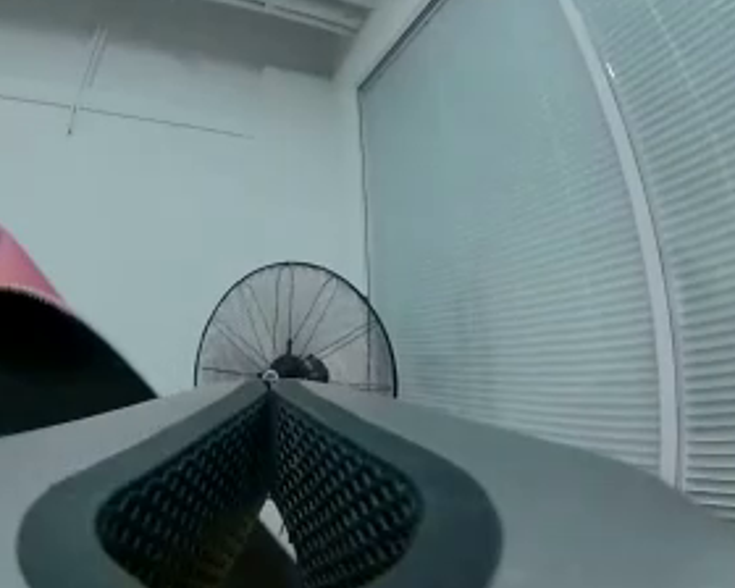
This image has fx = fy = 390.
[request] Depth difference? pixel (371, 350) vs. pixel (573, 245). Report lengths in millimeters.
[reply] Pixel (371, 350) is farther by 435mm.
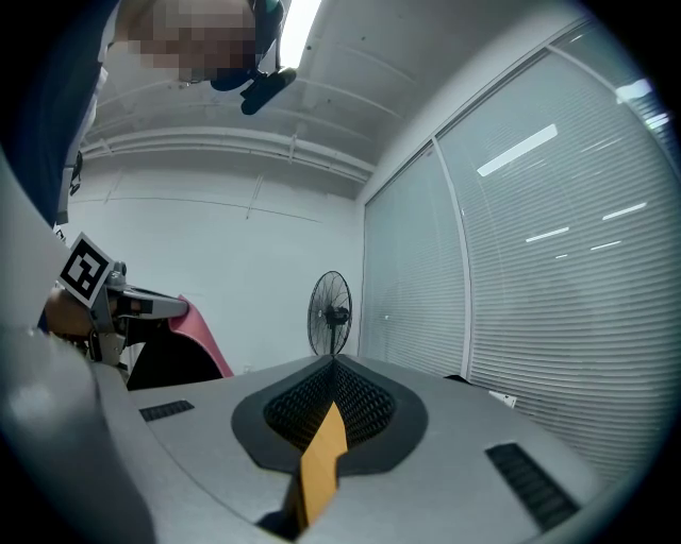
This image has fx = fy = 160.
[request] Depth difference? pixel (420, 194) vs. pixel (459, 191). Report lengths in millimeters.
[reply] Pixel (420, 194) is farther by 299mm.
